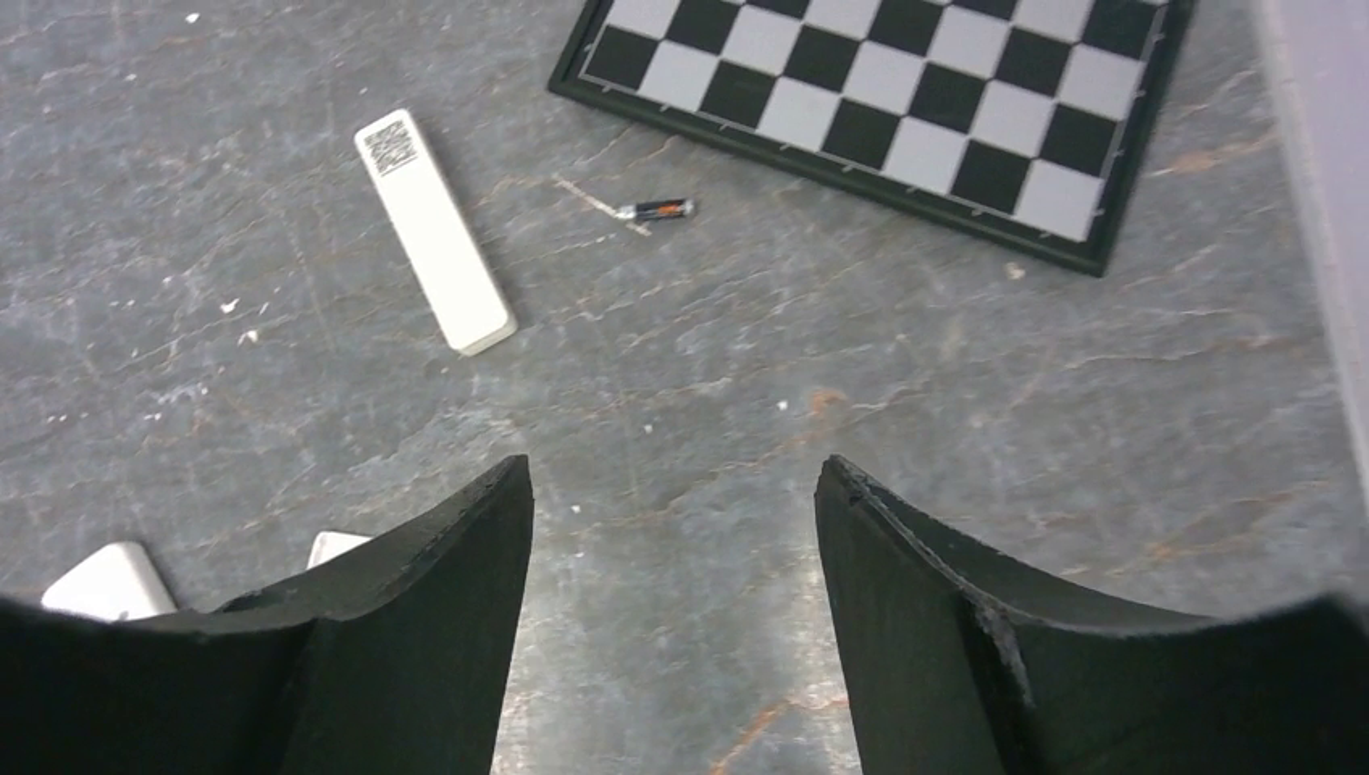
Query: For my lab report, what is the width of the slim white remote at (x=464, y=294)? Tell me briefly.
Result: Roughly 1.4 in.
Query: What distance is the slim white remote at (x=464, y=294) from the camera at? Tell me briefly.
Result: Around 14.9 in.
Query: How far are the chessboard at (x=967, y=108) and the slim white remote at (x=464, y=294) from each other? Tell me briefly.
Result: I get 11.3 in.
